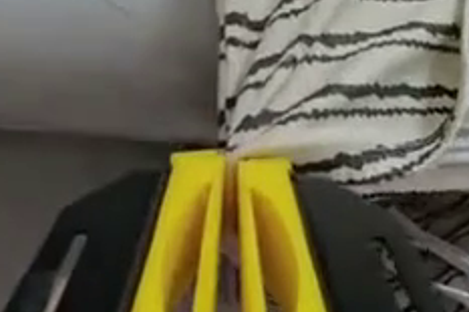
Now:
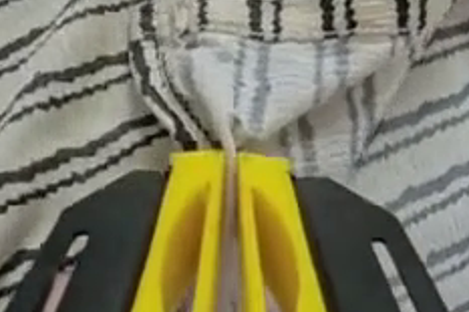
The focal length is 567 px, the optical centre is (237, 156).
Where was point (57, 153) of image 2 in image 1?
out of view
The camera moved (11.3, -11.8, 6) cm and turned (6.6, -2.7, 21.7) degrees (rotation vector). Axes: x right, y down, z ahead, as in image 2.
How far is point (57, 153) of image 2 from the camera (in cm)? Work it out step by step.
Same point in image 1: out of view, so can't triangulate
Estimated depth ≈ 18.0 cm
